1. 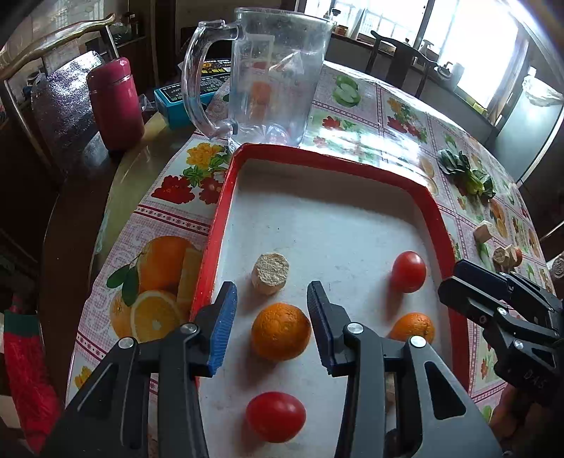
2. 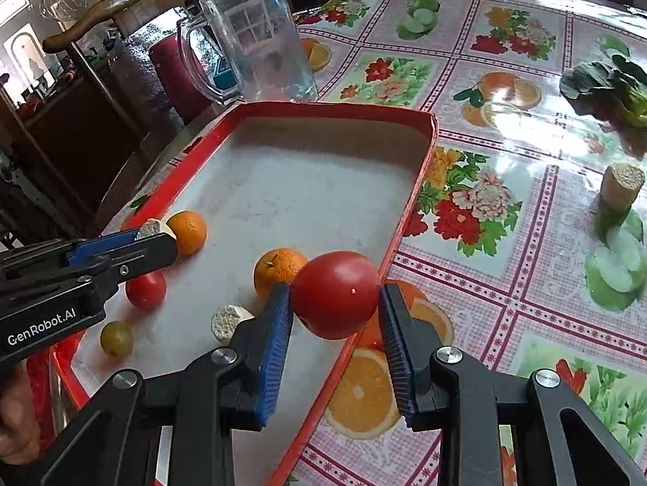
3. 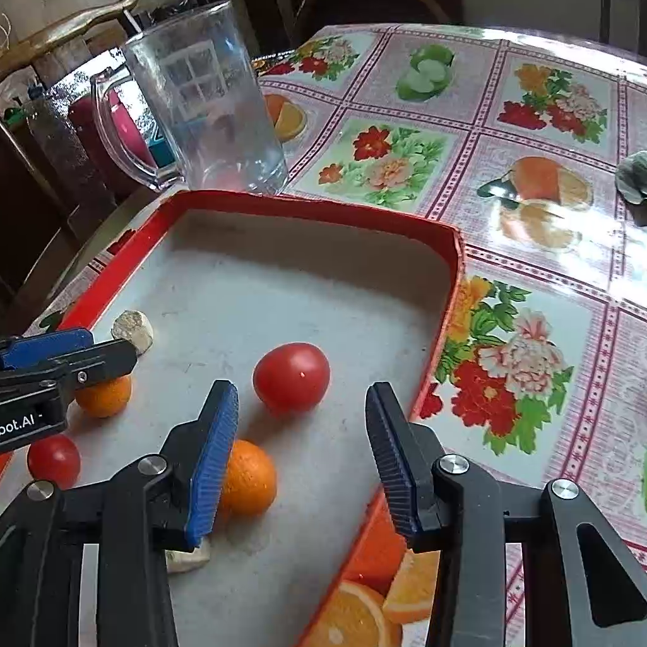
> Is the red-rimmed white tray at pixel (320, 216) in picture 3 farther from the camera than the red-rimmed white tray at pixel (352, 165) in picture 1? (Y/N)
Y
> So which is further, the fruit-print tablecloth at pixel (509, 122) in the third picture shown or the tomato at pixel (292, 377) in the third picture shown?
the fruit-print tablecloth
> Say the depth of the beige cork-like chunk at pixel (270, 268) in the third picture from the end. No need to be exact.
approximately 13 centimeters
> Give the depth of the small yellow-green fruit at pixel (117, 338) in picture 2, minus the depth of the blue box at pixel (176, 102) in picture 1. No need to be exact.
-3 centimeters
